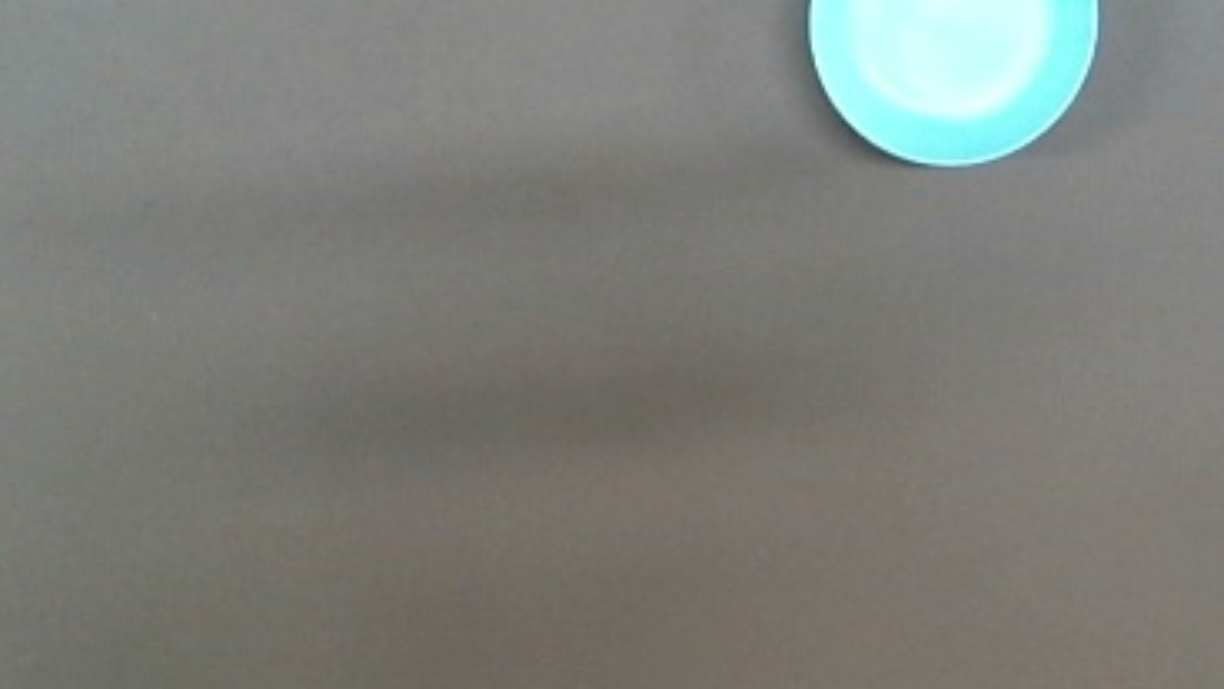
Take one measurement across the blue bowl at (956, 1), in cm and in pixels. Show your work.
Actual size ≈ 12.2 cm
Edge pixels: (809, 19), (1095, 19)
Apparent size = 1095 − 809 = 286 px
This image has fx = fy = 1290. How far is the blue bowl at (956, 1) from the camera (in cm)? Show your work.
Depth = focal length × actual size / apparent size = 1290 × 12.2 / 286 = 55.0 cm
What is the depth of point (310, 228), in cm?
62.2
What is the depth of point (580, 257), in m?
0.61
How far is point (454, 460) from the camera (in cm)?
64.4
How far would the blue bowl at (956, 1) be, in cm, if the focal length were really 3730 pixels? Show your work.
Depth = focal length × actual size / apparent size = 3730 × 12.2 / 286 = 159.1 cm
